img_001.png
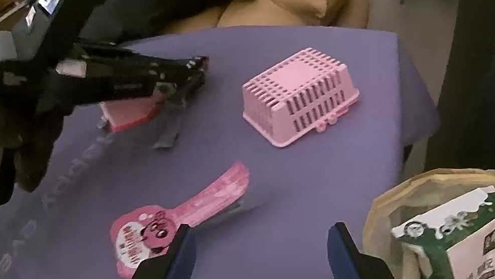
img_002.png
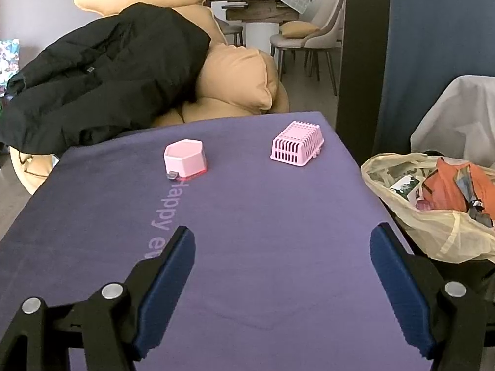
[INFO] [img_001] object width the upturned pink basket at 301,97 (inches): 3.4
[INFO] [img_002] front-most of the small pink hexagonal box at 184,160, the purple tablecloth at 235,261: purple tablecloth
